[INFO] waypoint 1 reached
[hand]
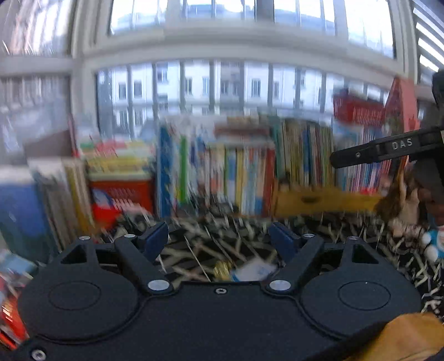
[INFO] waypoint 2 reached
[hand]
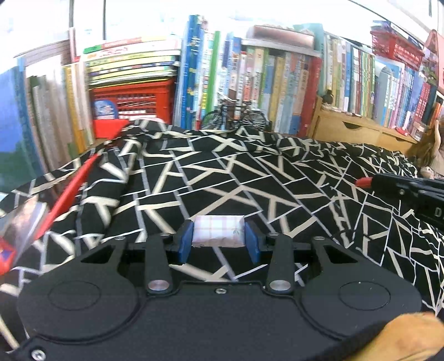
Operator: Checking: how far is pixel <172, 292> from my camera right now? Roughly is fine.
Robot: 0.06 m
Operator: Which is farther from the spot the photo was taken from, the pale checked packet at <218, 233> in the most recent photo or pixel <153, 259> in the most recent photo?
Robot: the pale checked packet at <218, 233> in the most recent photo
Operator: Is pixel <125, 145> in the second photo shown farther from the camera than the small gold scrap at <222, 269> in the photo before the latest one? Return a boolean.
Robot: false
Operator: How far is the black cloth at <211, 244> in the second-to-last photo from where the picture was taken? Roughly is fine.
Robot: 0.53 m
